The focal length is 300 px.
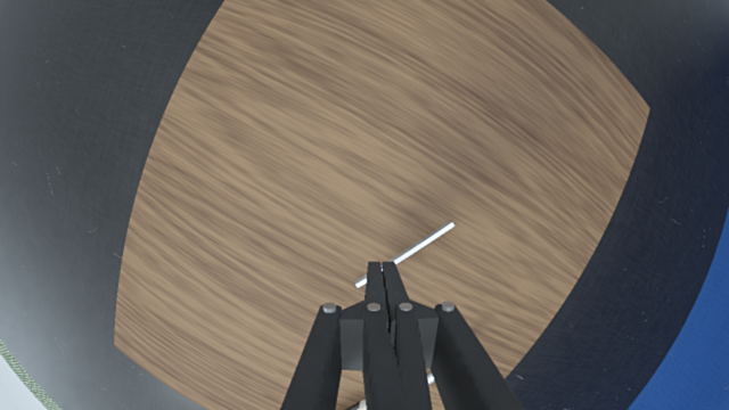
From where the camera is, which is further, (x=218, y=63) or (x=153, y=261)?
(x=153, y=261)

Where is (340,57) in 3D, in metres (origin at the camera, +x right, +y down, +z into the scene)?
(-0.013, -0.081, 0.147)

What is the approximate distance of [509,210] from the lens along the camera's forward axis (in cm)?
16.2

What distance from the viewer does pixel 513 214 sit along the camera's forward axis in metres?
0.163

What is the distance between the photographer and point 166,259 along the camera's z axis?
0.548 feet

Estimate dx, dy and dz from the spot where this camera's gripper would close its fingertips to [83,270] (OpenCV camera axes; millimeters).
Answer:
(-254, 18, 24)

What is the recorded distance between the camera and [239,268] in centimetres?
16.8

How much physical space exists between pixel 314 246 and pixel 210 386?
16.0cm

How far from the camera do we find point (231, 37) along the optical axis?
14.4cm

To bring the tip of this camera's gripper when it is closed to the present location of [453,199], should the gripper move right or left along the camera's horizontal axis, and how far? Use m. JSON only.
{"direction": "right", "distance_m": 0.042}

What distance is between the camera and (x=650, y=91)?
0.147 m

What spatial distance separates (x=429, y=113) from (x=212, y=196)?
0.440 feet

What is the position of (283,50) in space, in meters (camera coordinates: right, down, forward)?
(-0.046, -0.087, 0.146)

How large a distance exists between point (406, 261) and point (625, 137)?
0.189 meters

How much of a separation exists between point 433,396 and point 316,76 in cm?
23.2

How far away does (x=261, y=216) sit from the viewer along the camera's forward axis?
0.162 m

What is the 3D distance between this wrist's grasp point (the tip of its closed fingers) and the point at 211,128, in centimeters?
13.0

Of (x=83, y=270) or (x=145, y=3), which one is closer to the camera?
(x=145, y=3)

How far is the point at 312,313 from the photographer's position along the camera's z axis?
6.80 inches

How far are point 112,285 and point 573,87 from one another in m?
0.371

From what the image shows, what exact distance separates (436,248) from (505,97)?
0.321ft

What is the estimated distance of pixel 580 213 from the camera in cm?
16.3

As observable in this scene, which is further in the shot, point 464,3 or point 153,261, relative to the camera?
point 153,261

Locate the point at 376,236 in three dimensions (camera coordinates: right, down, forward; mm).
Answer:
(7, 18, 164)
